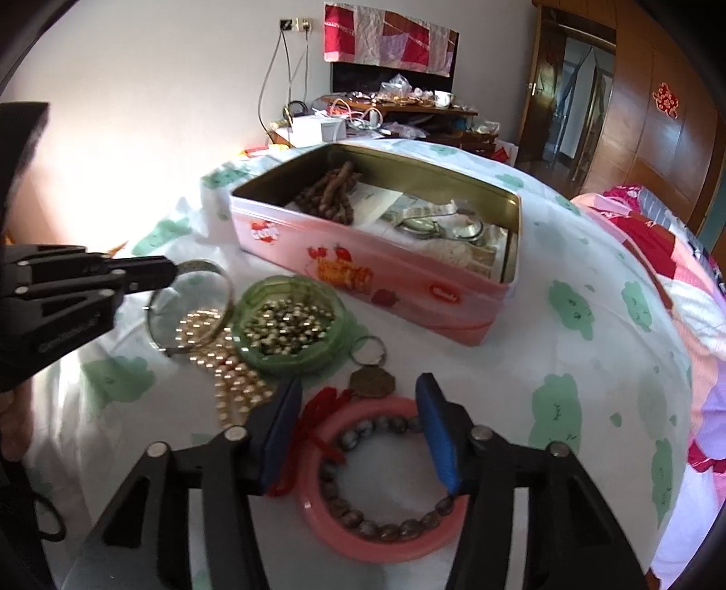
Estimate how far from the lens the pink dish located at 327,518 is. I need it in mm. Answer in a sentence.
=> The distance from the camera to the pink dish located at 327,518 is 85 millimetres.
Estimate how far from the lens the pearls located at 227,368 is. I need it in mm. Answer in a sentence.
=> The distance from the camera to the pearls located at 227,368 is 130 millimetres.
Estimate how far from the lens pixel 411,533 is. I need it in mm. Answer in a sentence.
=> The distance from the camera to pixel 411,533 is 82 millimetres.
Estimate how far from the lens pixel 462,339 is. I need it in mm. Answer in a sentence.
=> The distance from the camera to pixel 462,339 is 153 millimetres.
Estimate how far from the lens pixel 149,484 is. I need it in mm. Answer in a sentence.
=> The distance from the camera to pixel 149,484 is 48 millimetres.
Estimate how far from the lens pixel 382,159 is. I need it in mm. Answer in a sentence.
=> The distance from the camera to pixel 382,159 is 252 millimetres.
